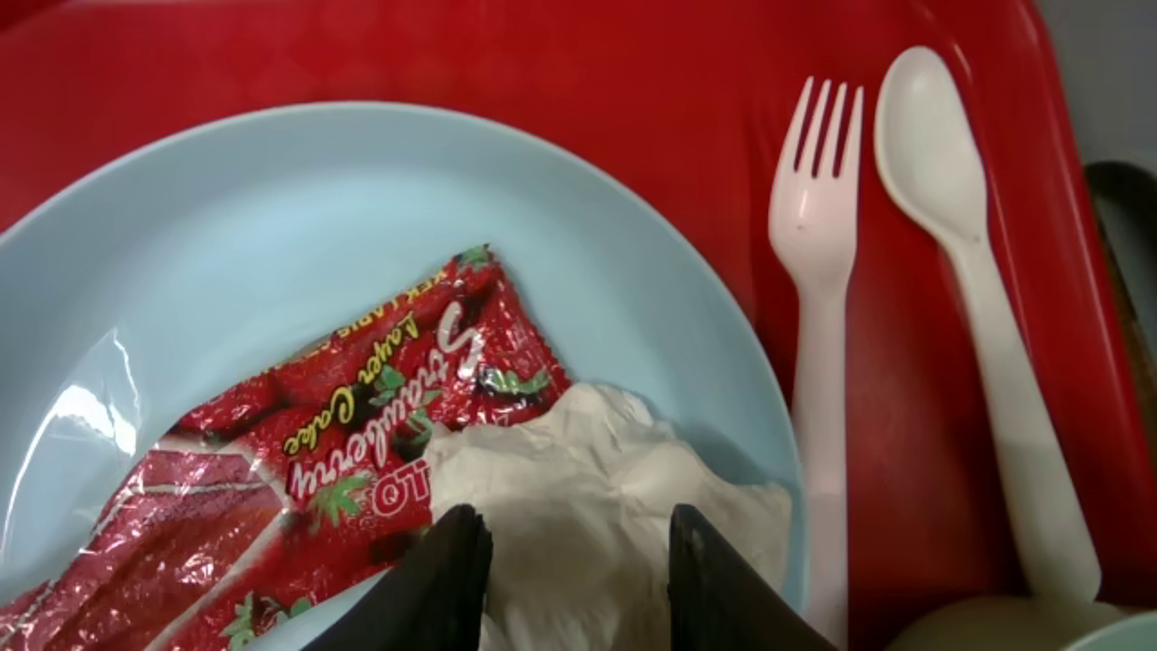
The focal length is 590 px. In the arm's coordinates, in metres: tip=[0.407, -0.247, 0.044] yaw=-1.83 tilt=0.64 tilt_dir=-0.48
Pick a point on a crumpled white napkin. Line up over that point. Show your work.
Crumpled white napkin: at (597, 480)
Going straight down, the gripper lands at: (565, 523)
Error right in the image ~ 0.007 m
Error up in the image ~ 0.007 m
Image right, in the arm's axes = (cos(yaw), sin(yaw)) = (cos(-1.83), sin(-1.83)) = (-0.256, -0.967)
Image up, in the arm's axes = (-sin(yaw), cos(yaw)) = (0.967, -0.256)
Move = error right * image right + error up * image up = 0.007 * (-0.256, -0.967) + 0.007 * (0.967, -0.256) = (0.005, -0.009) m
Target = tip + move = (0.407, -0.247) + (0.005, -0.009) = (0.412, -0.256) m
Distance to move = sqrt(0.005**2 + (-0.009)**2) = 0.010 m
Lined up already (within 0.02 m)? 0.010 < 0.02, so yes
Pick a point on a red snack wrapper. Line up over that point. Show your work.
Red snack wrapper: at (310, 480)
Going straight down, the gripper lands at: (565, 523)
Error right in the image ~ -0.049 m
Error up in the image ~ 0.007 m
Image right, in the arm's axes = (cos(yaw), sin(yaw)) = (cos(-1.83), sin(-1.83)) = (-0.256, -0.967)
Image up, in the arm's axes = (-sin(yaw), cos(yaw)) = (0.967, -0.256)
Move = error right * image right + error up * image up = -0.049 * (-0.256, -0.967) + 0.007 * (0.967, -0.256) = (0.019, 0.046) m
Target = tip + move = (0.407, -0.247) + (0.019, 0.046) = (0.426, -0.201) m
Distance to move = sqrt(0.019**2 + 0.046**2) = 0.050 m
Lined up already (within 0.02 m)? 0.050 >= 0.02, so no
